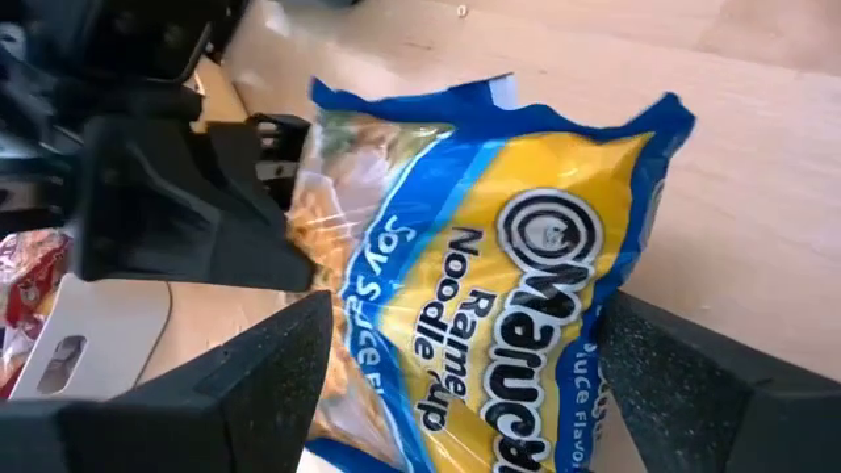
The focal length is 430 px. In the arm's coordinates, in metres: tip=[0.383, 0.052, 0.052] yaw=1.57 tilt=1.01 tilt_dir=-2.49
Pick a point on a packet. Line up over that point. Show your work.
Packet: pixel (471, 214)
Going straight down, the gripper lands at: (460, 309)
Gap right in the picture ≈ 0.016 m
Gap up in the picture ≈ 0.016 m
Picture right, in the arm's axes = (cos(yaw), sin(yaw)) = (cos(1.57), sin(1.57)) = (0.001, 1.000)
Picture up, in the arm's axes = (-sin(yaw), cos(yaw)) = (-1.000, 0.001)
Move = gap right · picture right + gap up · picture up = 0.016 · (0.001, 1.000) + 0.016 · (-1.000, 0.001) = (-0.016, 0.016) m
Goal = tip + move = (0.383, 0.052) + (-0.016, 0.016) = (0.367, 0.068) m
Distance to move = √((-0.016)² + 0.016²) = 0.023 m
Already lined up (within 0.02 m)? 0.023 ≥ 0.02, so no
